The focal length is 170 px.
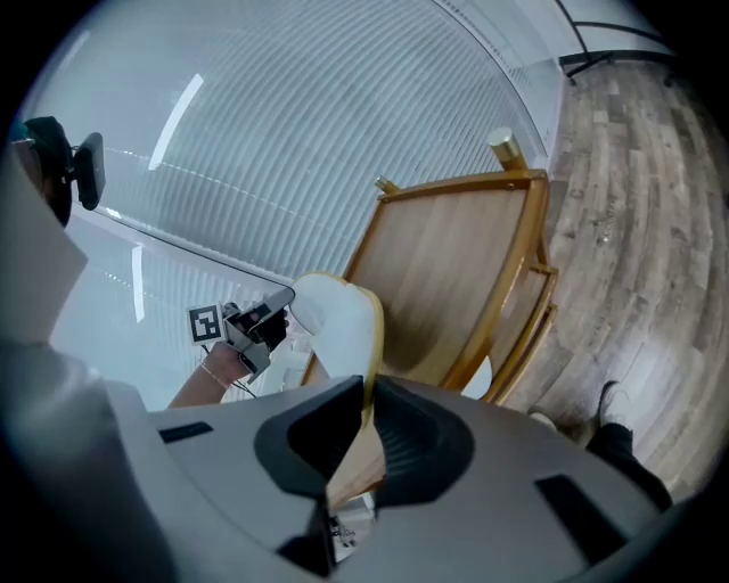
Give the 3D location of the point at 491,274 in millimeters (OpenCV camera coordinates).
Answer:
(110, -18, 130)

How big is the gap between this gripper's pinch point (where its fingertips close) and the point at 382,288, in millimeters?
173

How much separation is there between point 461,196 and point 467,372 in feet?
0.644

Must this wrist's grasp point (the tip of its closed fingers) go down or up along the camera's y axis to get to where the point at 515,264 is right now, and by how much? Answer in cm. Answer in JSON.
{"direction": "up", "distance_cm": 7.8}

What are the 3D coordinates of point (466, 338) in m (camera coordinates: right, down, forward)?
(0.088, 0.038, 0.136)

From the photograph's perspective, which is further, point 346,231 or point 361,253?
point 346,231

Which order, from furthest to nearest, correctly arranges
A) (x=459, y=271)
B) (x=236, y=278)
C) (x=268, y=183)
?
1. (x=236, y=278)
2. (x=268, y=183)
3. (x=459, y=271)

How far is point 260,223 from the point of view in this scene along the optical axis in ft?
1.115

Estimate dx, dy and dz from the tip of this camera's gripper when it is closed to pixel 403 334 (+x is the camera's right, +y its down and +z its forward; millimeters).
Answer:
(53, -6, 97)

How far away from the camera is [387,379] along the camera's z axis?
0.318ft

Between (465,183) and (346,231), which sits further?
(346,231)

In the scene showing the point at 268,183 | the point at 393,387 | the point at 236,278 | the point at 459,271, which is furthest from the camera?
the point at 236,278

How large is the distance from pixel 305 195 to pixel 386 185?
185 mm

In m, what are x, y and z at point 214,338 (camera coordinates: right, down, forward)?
(-0.240, 0.069, 0.216)

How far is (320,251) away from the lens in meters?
0.417

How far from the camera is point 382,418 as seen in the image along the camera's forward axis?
0.091 metres

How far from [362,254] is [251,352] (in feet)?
0.908

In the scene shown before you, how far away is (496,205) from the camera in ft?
0.449

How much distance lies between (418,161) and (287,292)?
1.524 feet

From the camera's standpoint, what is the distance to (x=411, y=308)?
0.204 m

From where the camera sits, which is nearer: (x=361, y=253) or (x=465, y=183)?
(x=465, y=183)

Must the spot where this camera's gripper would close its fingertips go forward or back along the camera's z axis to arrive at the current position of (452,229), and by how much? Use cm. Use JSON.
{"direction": "forward", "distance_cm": 7.3}

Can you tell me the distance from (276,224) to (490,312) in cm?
42.6

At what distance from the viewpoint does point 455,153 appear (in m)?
0.396

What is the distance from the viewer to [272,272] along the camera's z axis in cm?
40.0

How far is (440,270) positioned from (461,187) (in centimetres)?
10.9

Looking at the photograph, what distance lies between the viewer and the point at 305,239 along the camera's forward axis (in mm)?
392
